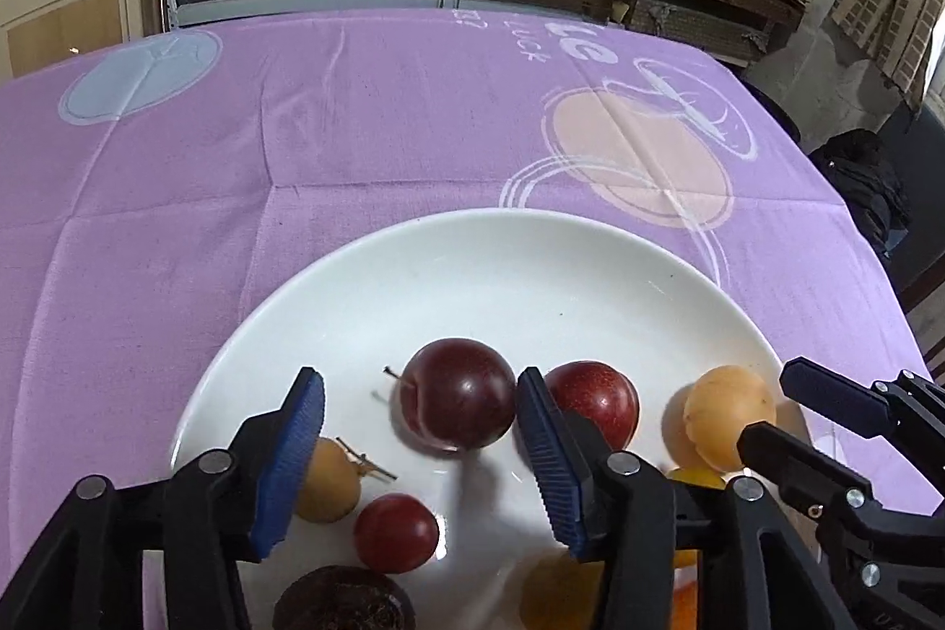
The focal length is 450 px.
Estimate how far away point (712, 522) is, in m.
0.061
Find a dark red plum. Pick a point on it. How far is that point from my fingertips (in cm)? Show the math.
Where the fingertips would meet: at (421, 380), depth: about 13.1 cm
Dark red plum: at (458, 392), depth: about 12.9 cm
Forward = object depth - fingertip depth = 12.9 - 13.1 = -0.2 cm
Right of the fingertips: about 1.1 cm
Down from the fingertips: about 0.4 cm
Distance = sqrt(forward^2 + right^2 + down^2) = sqrt((-0.2)^2 + 1.1^2 + 0.4^2) = 1.2 cm
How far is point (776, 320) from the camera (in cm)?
21.6
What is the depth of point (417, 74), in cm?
32.1
